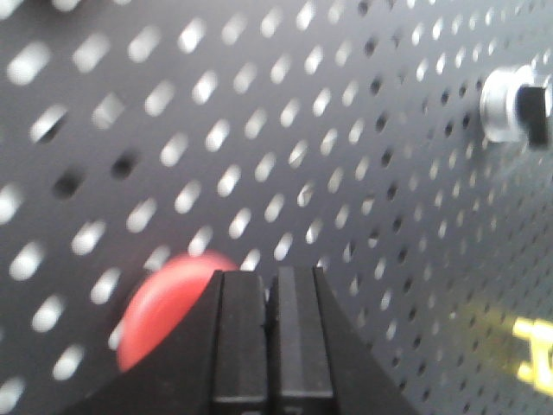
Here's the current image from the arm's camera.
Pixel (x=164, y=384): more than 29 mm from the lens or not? Yes.
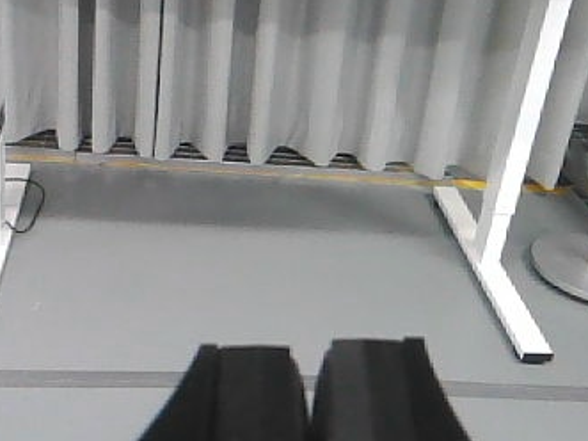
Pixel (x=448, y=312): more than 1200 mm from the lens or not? Yes.
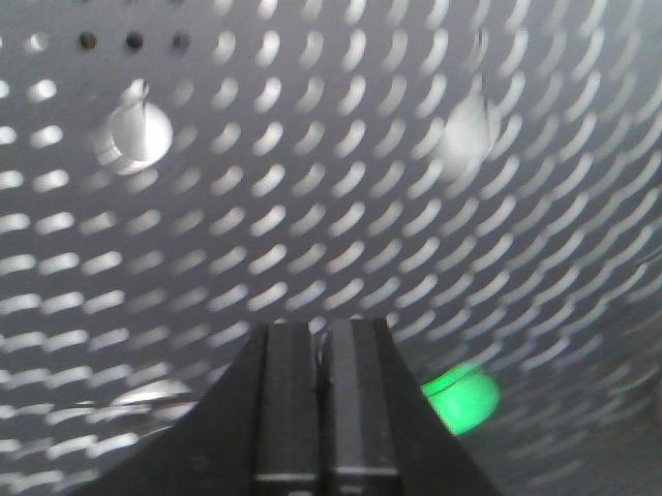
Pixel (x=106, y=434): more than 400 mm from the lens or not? No.
